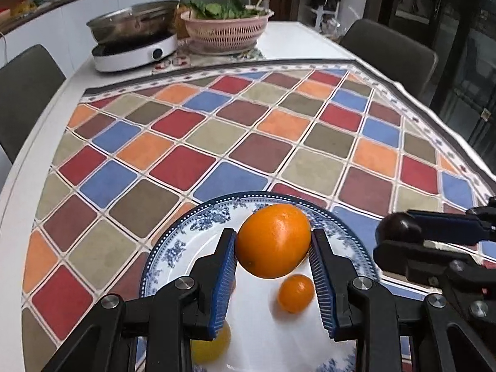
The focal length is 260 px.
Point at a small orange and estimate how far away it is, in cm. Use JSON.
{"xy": [297, 288], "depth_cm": 19.0}
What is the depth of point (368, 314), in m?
0.063
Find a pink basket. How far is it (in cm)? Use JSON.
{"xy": [237, 34], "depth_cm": 54.9}
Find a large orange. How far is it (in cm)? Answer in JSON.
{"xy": [272, 244], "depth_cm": 9.9}
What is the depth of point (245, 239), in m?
0.103
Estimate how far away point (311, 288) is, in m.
0.196
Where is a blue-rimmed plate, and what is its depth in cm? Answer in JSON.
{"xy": [281, 361], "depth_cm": 16.5}
